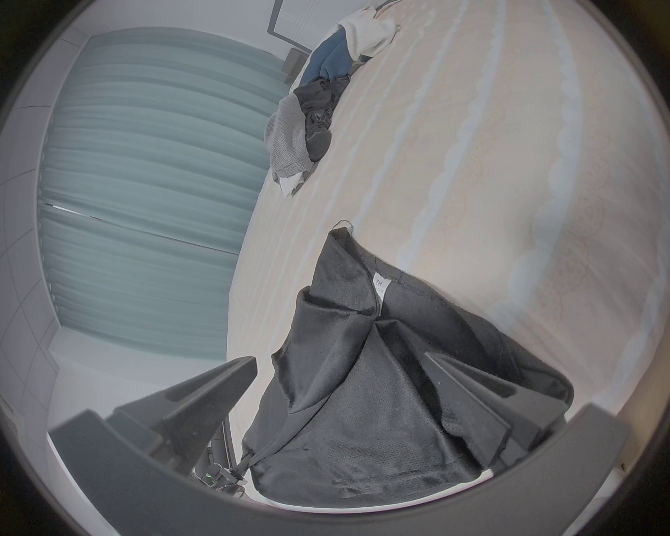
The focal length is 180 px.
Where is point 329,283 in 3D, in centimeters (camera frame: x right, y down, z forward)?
(-0.5, 1.6, 18.4)

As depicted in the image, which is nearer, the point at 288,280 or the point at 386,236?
the point at 386,236

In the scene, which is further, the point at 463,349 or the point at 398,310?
the point at 398,310

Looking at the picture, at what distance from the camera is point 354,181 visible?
0.679 ft

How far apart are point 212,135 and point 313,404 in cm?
167.7

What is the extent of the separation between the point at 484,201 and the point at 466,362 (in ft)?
0.302

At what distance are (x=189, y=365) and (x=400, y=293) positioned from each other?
110.63 inches

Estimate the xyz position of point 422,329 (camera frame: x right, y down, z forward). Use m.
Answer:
(0.055, 0.038, 0.104)

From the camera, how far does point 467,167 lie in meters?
0.097

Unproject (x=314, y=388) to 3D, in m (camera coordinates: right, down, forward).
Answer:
(-0.019, 0.116, 0.156)

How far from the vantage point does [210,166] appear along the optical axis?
1112 millimetres

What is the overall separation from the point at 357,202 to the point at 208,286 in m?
1.900

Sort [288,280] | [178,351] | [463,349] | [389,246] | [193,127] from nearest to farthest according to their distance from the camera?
[463,349]
[389,246]
[288,280]
[193,127]
[178,351]

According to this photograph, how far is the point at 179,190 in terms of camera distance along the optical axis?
108.0 centimetres

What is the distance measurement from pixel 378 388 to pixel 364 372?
0.018 m

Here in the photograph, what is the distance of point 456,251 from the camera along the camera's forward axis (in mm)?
98

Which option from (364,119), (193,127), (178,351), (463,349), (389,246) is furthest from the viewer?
(178,351)

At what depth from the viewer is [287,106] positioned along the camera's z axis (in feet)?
0.928

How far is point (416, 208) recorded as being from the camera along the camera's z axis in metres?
0.129

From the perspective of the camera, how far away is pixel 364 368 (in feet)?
0.404

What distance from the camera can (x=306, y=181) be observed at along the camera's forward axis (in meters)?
0.351

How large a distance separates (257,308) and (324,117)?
48.9cm

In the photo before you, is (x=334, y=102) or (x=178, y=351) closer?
(x=334, y=102)
